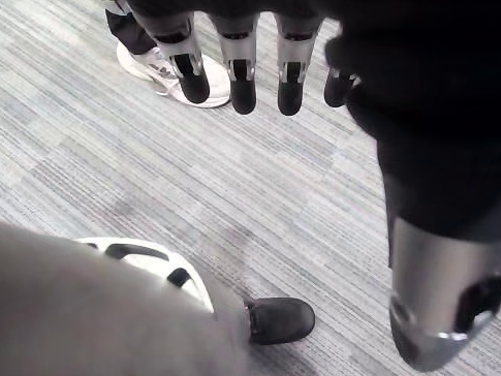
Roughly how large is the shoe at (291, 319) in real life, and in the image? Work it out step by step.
Physical span ≈ 10.8 cm
Endpoints: (250, 323), (314, 317)
Apparent span = √((314 − 250)² + (323 − 317)²) = 64 px
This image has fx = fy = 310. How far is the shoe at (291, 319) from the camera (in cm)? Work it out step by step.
Distance from the camera = focal length × physical span / apparent span = 310 × 10.8 / 64 = 52.3 cm
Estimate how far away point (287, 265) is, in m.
0.57
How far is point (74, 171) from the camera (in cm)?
62.2
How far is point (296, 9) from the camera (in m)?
0.10
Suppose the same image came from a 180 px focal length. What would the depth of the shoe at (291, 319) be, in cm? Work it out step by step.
Distance from the camera = focal length × physical span / apparent span = 180 × 10.8 / 64 = 30.4 cm
